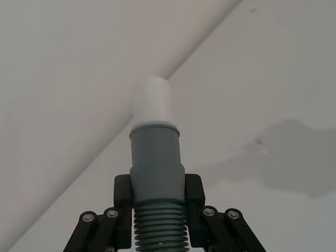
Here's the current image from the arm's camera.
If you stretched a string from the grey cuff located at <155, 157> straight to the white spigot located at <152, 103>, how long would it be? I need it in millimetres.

distance from the grey cuff located at <155, 157> to the white spigot located at <152, 103> is roughly 27 millimeters

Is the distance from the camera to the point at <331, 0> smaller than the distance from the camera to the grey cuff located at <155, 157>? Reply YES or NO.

NO

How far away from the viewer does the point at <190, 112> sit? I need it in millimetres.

The z-distance from the camera to the point at <190, 112> is 424 millimeters.

